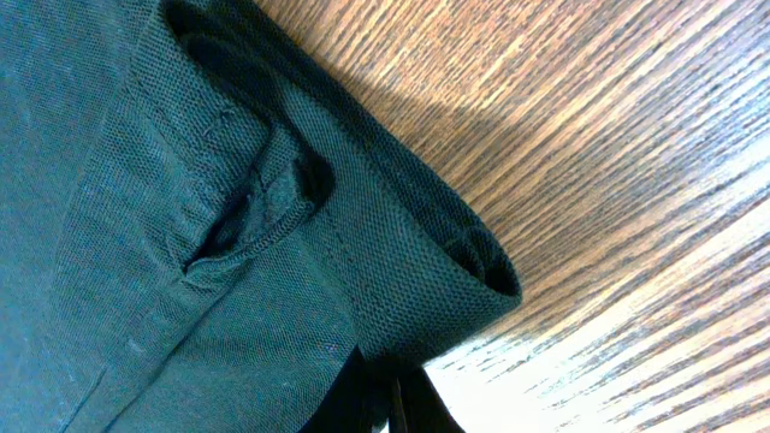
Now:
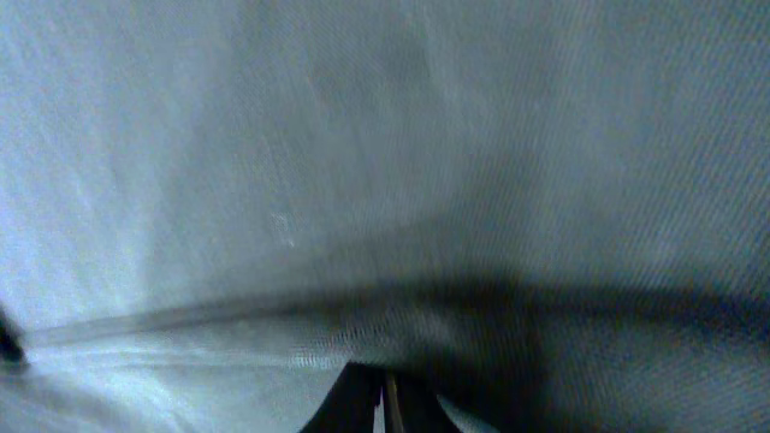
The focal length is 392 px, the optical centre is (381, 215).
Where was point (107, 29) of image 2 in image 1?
out of view
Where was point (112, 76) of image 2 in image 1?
out of view
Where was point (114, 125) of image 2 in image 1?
out of view
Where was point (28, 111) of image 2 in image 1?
out of view
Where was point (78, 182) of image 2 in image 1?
out of view
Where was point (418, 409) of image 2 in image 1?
on the gripper
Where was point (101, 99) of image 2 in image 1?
out of view
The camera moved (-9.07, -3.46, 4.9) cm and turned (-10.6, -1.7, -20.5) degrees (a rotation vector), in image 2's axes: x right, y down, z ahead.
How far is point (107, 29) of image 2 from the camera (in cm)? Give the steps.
In image 1: out of view, so can't triangulate
Depth by eye ≈ 12.1 cm
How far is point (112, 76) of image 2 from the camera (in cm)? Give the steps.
In image 1: out of view, so can't triangulate
Depth by eye ≈ 12.6 cm
